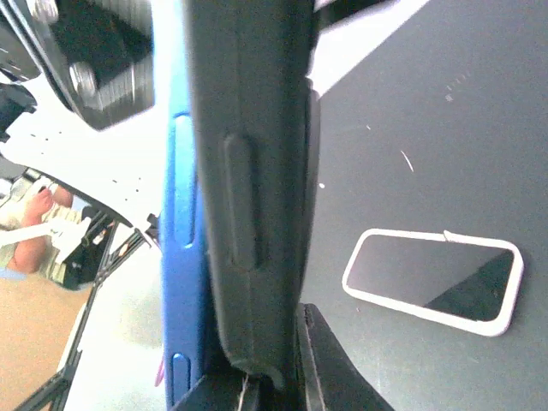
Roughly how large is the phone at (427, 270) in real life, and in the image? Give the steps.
Physical size ~ 15.3 cm
Edge pixels: (354, 251), (516, 293)
Apparent size = sqrt((516 - 354)**2 + (293 - 251)**2) = 167 px
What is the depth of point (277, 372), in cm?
6.2
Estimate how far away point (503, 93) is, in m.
0.367
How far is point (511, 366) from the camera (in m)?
0.230
